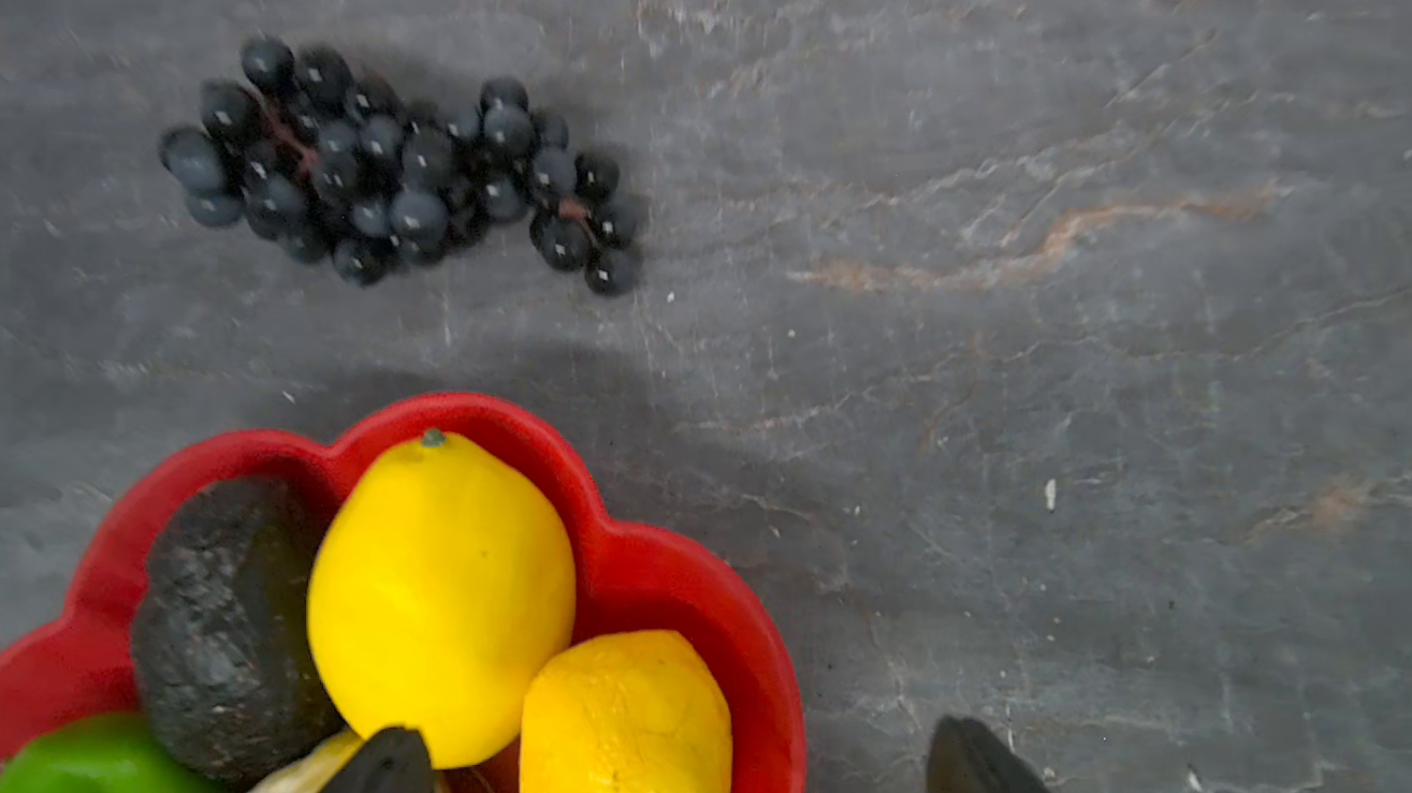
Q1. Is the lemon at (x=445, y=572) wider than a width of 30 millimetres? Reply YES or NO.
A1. YES

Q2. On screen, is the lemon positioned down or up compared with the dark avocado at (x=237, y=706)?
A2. Up

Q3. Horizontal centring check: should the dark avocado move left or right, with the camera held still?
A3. Right

